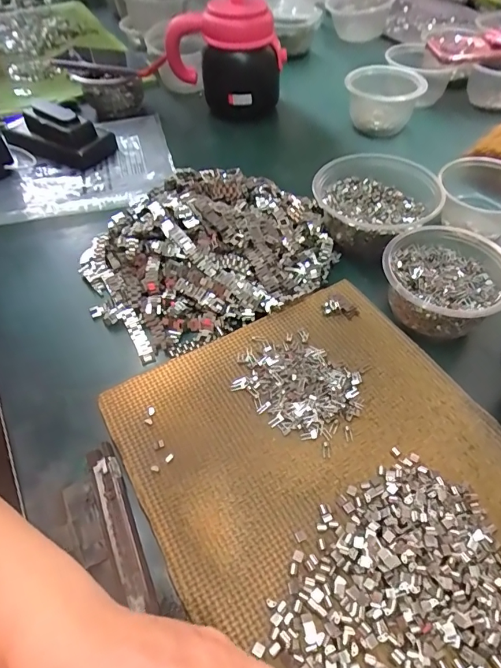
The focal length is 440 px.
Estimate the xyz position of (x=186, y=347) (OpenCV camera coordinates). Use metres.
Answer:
(-0.059, 0.012, 0.408)

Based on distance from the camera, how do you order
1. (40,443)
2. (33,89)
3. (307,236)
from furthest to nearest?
(33,89) > (307,236) > (40,443)

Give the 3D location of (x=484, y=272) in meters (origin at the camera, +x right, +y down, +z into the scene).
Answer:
(0.219, -0.057, 0.399)

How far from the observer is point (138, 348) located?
1.343 feet

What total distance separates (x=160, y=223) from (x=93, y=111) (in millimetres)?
342

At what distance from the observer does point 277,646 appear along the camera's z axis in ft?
0.824

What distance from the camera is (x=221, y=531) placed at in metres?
0.298

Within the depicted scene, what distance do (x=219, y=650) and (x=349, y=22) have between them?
3.263ft

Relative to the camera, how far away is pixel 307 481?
1.039ft

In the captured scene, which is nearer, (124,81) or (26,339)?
(26,339)

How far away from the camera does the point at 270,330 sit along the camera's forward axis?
0.407 m

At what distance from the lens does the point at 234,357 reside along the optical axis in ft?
1.276

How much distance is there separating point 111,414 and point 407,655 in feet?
0.865

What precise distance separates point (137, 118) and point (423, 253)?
50.9 cm

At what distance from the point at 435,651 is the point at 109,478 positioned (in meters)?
0.235

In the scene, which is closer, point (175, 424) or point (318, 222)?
point (175, 424)

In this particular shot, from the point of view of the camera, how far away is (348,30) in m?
0.838

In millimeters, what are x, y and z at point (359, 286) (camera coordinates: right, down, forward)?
(114, -48, 448)

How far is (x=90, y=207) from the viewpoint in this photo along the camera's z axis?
54.9 cm

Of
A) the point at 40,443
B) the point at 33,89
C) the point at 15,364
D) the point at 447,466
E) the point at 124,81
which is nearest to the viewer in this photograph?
the point at 447,466

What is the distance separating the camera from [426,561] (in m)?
0.268

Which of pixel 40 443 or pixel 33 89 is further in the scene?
pixel 33 89

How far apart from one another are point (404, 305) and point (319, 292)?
0.087 metres
